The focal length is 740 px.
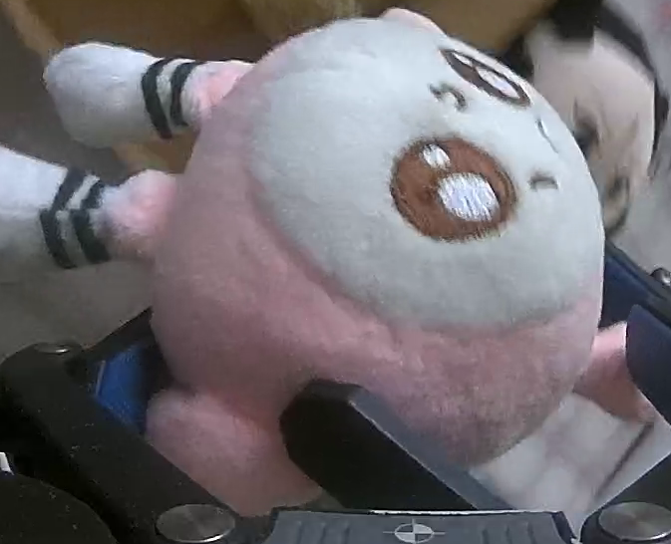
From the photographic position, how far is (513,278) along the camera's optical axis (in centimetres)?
11.4

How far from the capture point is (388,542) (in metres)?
0.07

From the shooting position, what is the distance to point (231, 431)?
0.12 m

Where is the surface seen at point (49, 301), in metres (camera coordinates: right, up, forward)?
(-0.155, -0.020, 0.386)

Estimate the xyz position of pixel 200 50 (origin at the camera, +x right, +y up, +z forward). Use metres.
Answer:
(-0.069, 0.108, 0.358)

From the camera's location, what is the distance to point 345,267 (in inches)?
4.51

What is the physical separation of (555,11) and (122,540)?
36.2 centimetres

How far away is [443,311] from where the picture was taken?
0.376ft

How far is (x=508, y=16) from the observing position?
336 mm

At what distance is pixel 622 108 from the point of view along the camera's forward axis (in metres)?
0.37

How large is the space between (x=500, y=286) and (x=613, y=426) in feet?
1.94

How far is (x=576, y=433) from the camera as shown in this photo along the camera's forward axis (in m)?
0.61

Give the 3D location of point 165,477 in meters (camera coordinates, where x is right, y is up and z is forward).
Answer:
(-0.019, -0.023, 0.079)

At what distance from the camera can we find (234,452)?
11.6cm

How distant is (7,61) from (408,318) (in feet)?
0.93
